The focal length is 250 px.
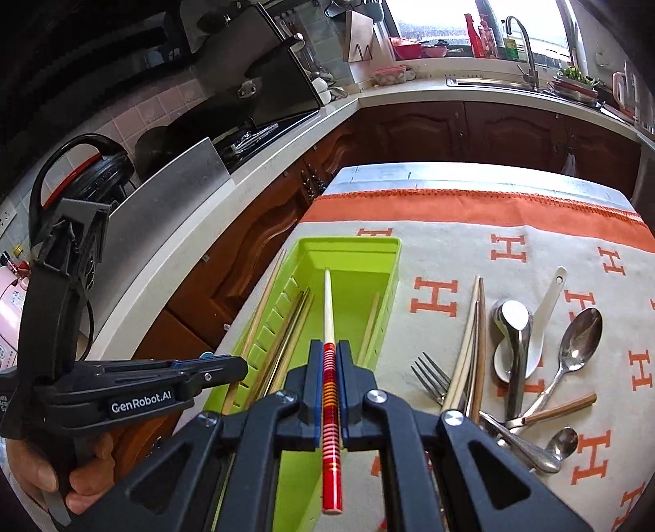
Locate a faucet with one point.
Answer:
(530,60)

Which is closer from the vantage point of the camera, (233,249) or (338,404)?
(338,404)

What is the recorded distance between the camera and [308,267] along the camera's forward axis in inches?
11.57

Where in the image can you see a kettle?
(88, 164)

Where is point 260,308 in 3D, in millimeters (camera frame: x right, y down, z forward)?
(-64, 25, 230)

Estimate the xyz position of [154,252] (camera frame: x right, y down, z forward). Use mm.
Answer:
(-246, -42, 292)

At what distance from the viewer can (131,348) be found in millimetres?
222

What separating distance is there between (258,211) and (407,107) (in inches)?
24.09

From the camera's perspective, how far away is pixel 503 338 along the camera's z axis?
6.91 inches

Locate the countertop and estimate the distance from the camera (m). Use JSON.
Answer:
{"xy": [262, 164], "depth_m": 0.380}

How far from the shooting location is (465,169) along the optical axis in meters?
0.373

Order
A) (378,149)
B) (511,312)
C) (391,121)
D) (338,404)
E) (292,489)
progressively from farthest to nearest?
(378,149)
(391,121)
(511,312)
(292,489)
(338,404)

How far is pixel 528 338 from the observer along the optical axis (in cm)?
14.9

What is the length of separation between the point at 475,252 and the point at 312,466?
269mm

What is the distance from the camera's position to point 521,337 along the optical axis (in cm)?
15.0

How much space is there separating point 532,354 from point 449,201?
0.243 metres

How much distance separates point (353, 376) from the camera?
9.1 cm

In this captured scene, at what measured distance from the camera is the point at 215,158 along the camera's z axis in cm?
35.5

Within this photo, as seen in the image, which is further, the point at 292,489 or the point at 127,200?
the point at 127,200

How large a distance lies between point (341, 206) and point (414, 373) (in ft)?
0.924
